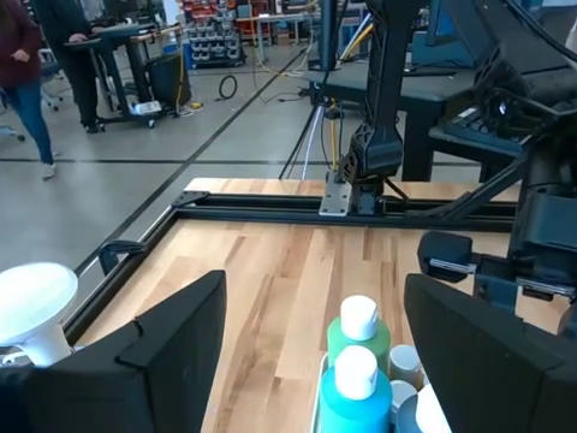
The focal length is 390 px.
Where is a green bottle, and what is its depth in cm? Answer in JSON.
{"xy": [356, 328], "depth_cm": 28.9}
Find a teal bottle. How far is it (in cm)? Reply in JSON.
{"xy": [356, 391], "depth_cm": 24.8}
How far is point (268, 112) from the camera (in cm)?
418.6
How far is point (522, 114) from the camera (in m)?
0.314
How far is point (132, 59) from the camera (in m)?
4.001
